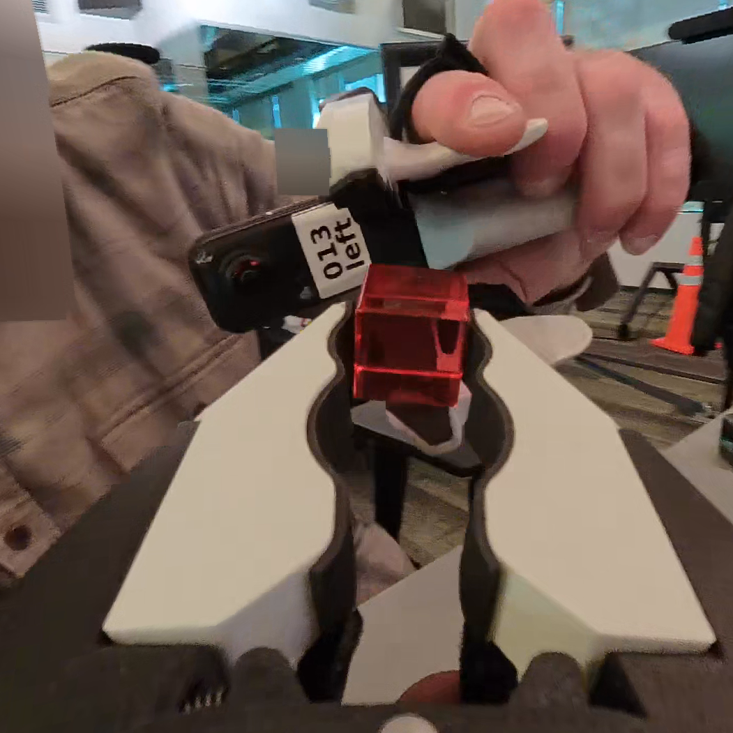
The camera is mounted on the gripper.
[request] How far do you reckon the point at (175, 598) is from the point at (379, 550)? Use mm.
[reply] 496 millimeters
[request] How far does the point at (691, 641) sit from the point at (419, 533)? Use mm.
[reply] 1819 millimeters
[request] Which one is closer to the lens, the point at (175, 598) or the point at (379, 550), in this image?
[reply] the point at (175, 598)
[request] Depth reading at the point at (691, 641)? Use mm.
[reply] 60 millimeters
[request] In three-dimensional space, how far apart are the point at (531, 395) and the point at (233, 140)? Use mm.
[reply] 375 millimeters
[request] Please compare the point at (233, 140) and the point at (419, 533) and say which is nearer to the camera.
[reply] the point at (233, 140)
